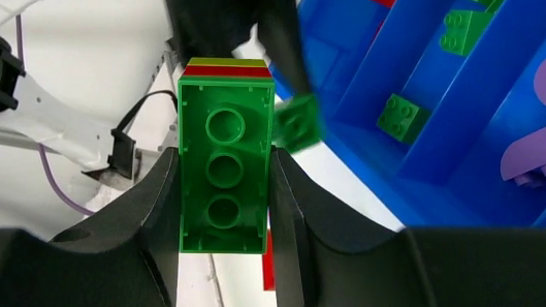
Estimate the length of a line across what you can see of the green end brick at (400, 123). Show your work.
Physical span ≈ 3.1 cm
Edge pixels: (394, 137), (411, 102)
Span in the image = sqrt((411 - 394)^2 + (137 - 102)^2) = 39 px
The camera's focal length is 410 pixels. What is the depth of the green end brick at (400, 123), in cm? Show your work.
Depth = focal length * physical span / span in the image = 410 * 3.1 / 39 = 32.6 cm
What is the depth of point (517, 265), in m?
0.032
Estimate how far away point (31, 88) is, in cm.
51.3
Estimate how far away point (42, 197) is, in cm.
125.6
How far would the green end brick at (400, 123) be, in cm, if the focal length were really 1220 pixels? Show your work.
Depth = focal length * physical span / span in the image = 1220 * 3.1 / 39 = 97.0 cm
